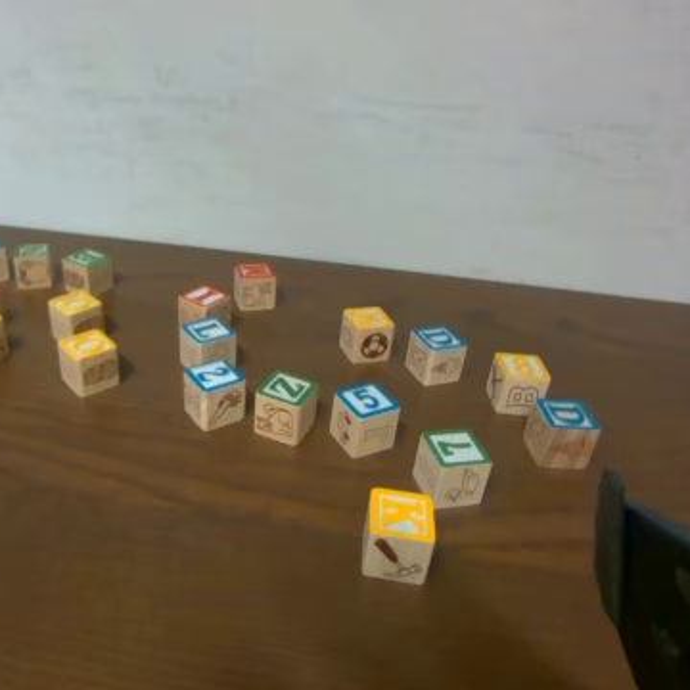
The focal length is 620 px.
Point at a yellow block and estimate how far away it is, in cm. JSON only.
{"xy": [401, 510], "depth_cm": 29.5}
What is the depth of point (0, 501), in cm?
32.8
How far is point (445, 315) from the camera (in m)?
0.536
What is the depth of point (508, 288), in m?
0.590
